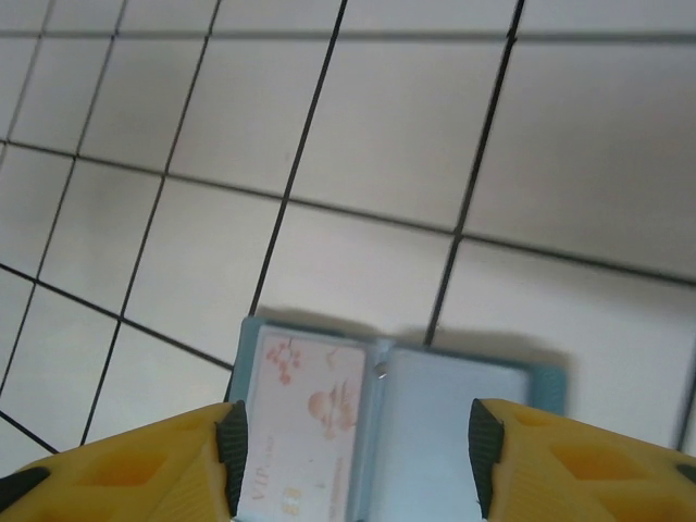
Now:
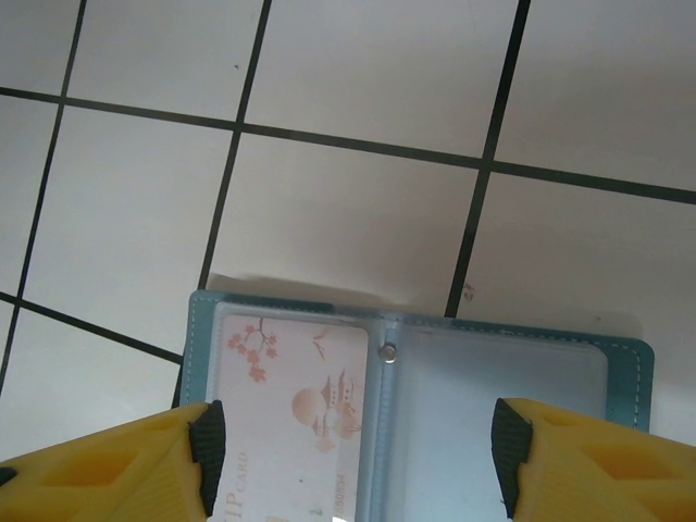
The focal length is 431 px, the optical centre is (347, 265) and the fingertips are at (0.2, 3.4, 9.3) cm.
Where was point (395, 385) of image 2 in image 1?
[384, 394]
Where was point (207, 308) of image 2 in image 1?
[253, 329]
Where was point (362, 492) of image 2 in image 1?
[357, 471]
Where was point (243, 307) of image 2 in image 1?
[278, 329]
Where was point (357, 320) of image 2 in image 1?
[358, 343]
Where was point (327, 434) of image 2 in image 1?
[332, 427]
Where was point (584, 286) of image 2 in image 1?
[524, 327]
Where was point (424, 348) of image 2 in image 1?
[406, 367]
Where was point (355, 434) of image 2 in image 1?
[351, 427]
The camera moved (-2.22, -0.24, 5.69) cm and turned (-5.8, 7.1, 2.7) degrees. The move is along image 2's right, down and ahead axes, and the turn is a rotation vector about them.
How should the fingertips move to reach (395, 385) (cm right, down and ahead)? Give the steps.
Match in image 1: (384, 394)
Lens distortion: small
With the camera's turn undone = (384, 394) rotated by (5.8, -7.1, -2.7) degrees = (335, 347)
Disparity in x = 335 − 395 = -60 px
Pixels from centre = 335 − 347 = -12 px
Depth = (focal length × move right − pixels from centre × move ahead) / disparity = (431 × (-2.22) − (-12) × 5.69) / (-60) = (-956.82 − (-68.28)) / (-60) = -888.54 / (-60) = 14.8 cm
Right of the camera = (x − centre x) × depth / focal length = (395 − 347) × 14.8 / 431 = 1.6 cm
Down from the camera = (y − centre y) × depth / focal length = (385 − 265) × 14.8 / 431 = 4.1 cm
From the fingertips = (right, down, depth) − fingertips = (1.6, 4.1, 14.8) − (0.2, 3.4, 9.3) = (1.4, 0.7, 5.5) cm
Between the fingers? no
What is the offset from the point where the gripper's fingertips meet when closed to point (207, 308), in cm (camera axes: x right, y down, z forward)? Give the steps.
Match in image 1: (253, 329)
Lens distortion: small
With the camera's turn undone = (253, 329) rotated by (5.8, -7.1, -2.7) degrees = (199, 292)
Disparity in y = 292 − 308 = -16 px
Pixels from centre = 292 − 265 = 27 px
Depth = (focal length × move down − pixels from centre × move ahead) / disparity = (431 × (-0.24) − 27 × 5.69) / (-16) = (-103.44 − 153.63) / (-16) = -257.07 / (-16) = 16.1 cm
Right of the camera = (x − centre x) × depth / focal length = (207 − 347) × 16.1 / 431 = -5.2 cm
Down from the camera = (y − centre y) × depth / focal length = (308 − 265) × 16.1 / 431 = 1.6 cm
From the fingertips = (right, down, depth) − fingertips = (-5.2, 1.6, 16.1) − (0.2, 3.4, 9.3) = (-5.4, -1.8, 6.8) cm
Between the fingers? no
